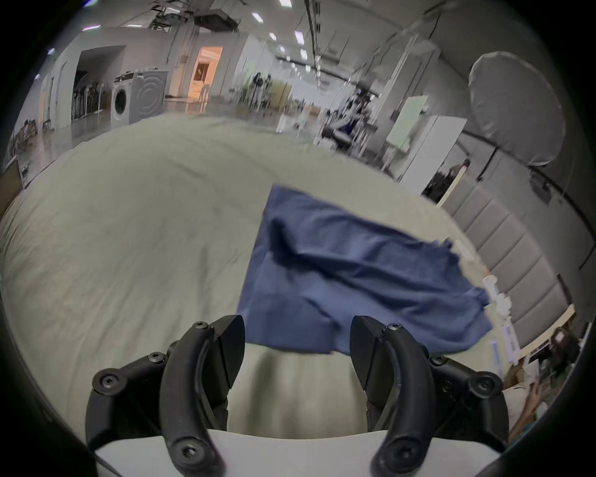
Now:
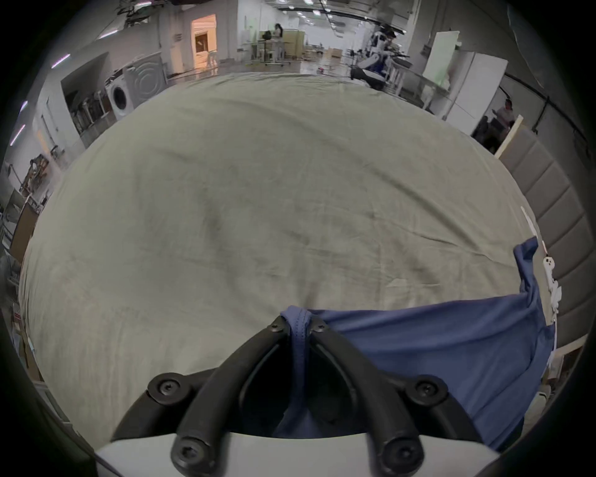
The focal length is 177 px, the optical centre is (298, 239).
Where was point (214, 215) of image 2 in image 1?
[217, 207]
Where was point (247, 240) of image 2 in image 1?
[236, 220]
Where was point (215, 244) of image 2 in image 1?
[218, 219]
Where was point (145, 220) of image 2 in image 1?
[168, 200]
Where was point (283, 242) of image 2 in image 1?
[255, 224]
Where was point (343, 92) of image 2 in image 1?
[307, 152]
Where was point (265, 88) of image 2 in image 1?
[248, 139]
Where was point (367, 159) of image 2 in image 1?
[308, 196]
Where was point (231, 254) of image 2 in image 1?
[226, 225]
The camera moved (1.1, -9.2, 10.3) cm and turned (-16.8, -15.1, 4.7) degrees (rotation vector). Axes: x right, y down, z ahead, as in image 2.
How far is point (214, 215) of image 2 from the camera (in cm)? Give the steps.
Same point in image 1: (217, 207)
Lens distortion: too large to triangulate
Depth ~ 14.0 cm
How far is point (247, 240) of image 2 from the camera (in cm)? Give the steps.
Same point in image 1: (236, 220)
Lens distortion: small
With the camera's turn undone = (236, 220) rotated by (16.8, 15.1, -4.7) degrees = (279, 170)
Disparity in y = 170 - 240 = -70 px
Pixels from centre = 170 - 239 = -69 px
Depth = (focal length * move down - pixels from centre * move ahead) / disparity = (177 * (-9.2) - (-69) * 10.3) / (-70) = (-1628.4 - (-710.7)) / (-70) = -917.7 / (-70) = 13.1 cm
